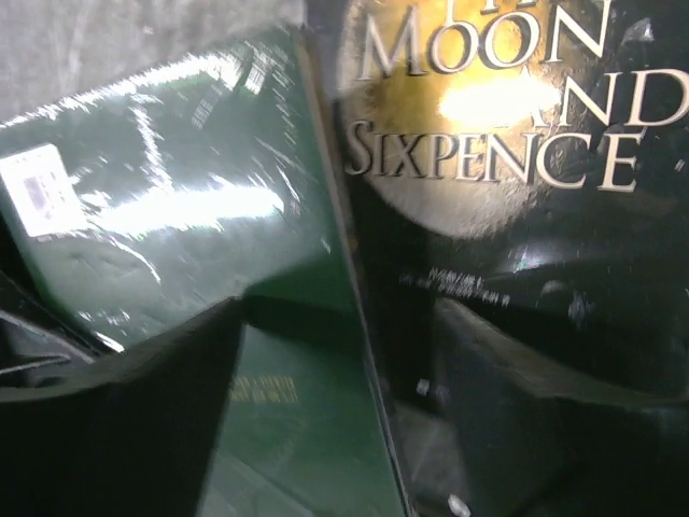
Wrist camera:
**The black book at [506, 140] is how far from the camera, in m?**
0.133 m, roughly.

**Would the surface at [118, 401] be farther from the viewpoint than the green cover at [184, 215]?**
No.

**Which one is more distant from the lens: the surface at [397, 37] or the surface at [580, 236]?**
The surface at [397, 37] lies farther out.

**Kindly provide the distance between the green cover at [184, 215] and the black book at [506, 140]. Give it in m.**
Around 0.108 m, point to point.

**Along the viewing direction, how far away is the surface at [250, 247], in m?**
Its depth is about 0.138 m.

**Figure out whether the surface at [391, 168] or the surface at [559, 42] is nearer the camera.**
Should be the surface at [559, 42].

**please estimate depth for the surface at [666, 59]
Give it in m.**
I'd say 0.107 m.

